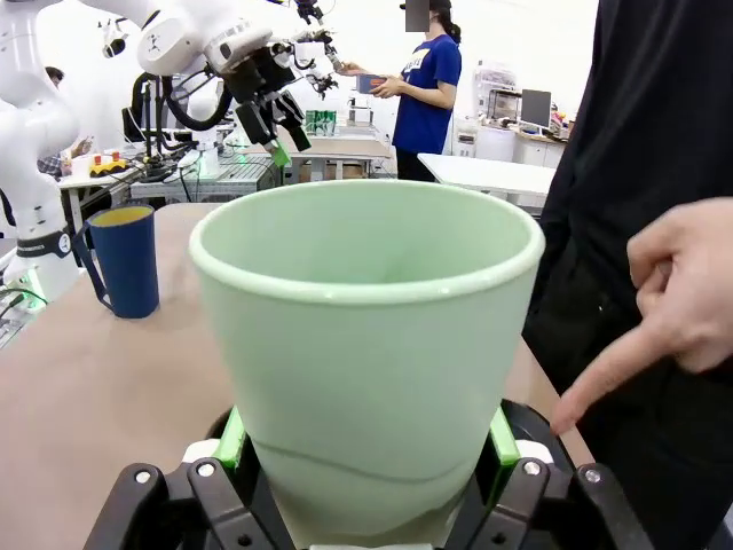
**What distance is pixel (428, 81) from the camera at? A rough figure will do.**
182 centimetres

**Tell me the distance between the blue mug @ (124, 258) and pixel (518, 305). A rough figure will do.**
42 centimetres

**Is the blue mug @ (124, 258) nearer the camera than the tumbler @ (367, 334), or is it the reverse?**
The tumbler

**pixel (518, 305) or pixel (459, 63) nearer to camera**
Pixel (518, 305)

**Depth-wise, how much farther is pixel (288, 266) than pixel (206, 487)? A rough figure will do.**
4 centimetres

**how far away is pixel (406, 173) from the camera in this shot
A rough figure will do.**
202 centimetres

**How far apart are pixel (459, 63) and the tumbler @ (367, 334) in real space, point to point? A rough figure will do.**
211 centimetres

